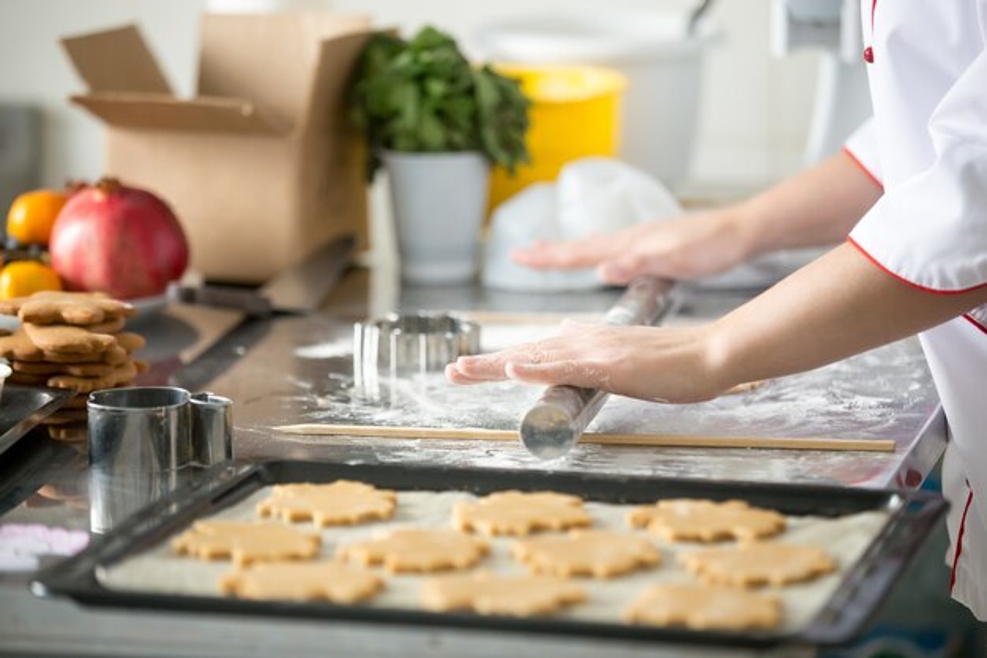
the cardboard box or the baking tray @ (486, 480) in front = the baking tray
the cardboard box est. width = 1 ft
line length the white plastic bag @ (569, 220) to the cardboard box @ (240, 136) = 1 ft
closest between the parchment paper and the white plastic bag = the parchment paper
